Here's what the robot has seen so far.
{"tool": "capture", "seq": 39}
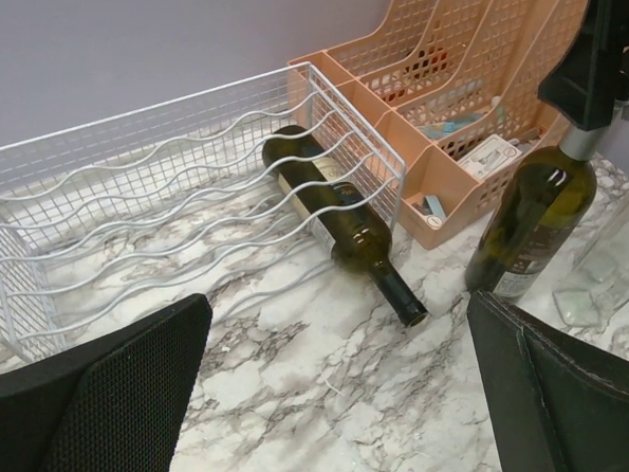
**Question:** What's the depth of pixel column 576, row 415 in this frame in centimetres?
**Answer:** About 7.5 cm.

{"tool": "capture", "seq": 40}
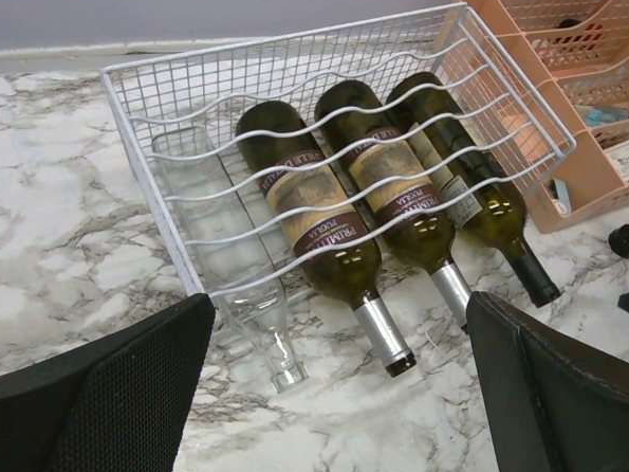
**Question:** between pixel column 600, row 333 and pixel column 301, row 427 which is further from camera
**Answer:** Pixel column 600, row 333.

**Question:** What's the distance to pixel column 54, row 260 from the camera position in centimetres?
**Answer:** About 44.2 cm.

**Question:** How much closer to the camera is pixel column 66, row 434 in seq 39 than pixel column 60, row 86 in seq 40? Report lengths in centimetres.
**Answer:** 44.9 cm.

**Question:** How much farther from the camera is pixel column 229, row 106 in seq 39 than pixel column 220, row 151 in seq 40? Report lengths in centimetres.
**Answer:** 18.1 cm.

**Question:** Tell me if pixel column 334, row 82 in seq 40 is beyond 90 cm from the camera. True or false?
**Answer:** False.

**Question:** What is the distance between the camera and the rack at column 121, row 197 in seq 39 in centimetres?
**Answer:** About 61.4 cm.

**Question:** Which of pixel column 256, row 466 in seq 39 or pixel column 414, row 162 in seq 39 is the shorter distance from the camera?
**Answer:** Pixel column 256, row 466 in seq 39.

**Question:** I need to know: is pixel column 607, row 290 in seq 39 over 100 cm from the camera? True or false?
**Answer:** False.

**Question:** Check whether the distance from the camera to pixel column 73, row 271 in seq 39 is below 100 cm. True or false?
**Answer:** True.

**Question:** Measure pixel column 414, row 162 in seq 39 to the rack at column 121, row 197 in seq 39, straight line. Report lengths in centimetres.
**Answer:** About 37.8 cm.

